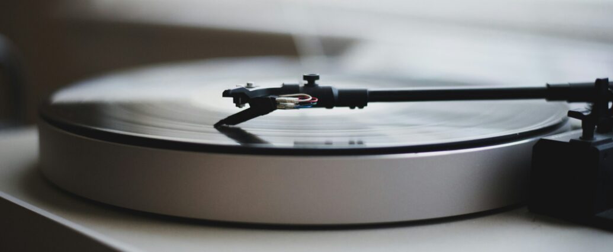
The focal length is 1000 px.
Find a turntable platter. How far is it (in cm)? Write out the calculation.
Location: (285, 149)
Endpoints: (42, 139), (564, 127)
Size in pixels = sqrt((564 - 42)^2 + (139 - 127)^2) = 522 px
True size: about 28.4 cm
Depth = focal length * true size / size in pixels = 1000 * 28.4 / 522 = 54.4 cm
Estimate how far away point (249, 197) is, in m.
0.518
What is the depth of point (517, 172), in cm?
55.1
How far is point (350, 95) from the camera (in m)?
0.573
